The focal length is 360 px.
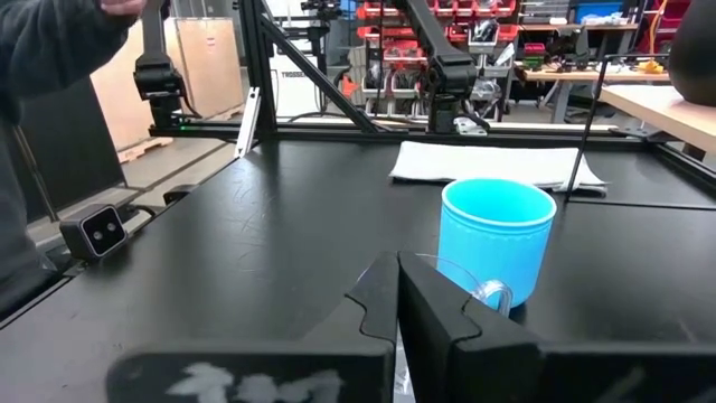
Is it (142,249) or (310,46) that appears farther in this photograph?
(310,46)

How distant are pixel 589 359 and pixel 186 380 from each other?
0.039m

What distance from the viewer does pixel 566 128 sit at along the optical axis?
2.354ft

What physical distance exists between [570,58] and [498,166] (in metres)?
2.264

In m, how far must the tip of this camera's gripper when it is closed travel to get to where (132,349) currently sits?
0.272

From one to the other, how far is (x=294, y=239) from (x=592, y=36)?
13.839 feet

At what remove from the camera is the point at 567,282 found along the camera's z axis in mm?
337

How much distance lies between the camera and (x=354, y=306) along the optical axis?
69 millimetres

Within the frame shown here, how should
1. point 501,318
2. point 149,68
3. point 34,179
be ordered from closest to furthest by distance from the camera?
point 501,318 < point 149,68 < point 34,179

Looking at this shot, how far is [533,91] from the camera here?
137.18 inches

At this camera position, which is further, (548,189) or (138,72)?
(138,72)

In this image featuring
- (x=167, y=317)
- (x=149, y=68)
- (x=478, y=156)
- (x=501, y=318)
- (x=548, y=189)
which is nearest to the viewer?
(x=501, y=318)

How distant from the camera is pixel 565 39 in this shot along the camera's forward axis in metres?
2.377

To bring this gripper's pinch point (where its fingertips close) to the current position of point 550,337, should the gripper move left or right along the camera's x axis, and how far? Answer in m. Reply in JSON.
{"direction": "right", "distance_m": 0.140}

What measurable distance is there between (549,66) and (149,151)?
11.260 ft

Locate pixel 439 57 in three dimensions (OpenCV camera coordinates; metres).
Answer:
(0.145, -0.263, 0.651)

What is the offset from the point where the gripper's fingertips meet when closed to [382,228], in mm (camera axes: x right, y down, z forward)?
(17, 12, 325)

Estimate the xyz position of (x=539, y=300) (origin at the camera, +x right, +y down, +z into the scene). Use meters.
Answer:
(0.160, 0.086, 0.317)

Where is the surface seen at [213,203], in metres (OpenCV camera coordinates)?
(-0.205, 0.000, 0.505)

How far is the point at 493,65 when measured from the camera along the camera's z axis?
2.080 m

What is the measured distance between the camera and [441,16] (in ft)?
6.655

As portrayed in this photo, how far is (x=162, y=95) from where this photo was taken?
77.2 centimetres

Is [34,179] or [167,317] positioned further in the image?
[34,179]

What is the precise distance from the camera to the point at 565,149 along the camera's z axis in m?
0.629

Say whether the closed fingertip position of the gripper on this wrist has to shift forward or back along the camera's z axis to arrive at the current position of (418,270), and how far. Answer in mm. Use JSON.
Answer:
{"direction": "back", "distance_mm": 21}

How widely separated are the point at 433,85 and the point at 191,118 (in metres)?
0.558

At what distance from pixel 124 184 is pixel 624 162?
3.108 meters
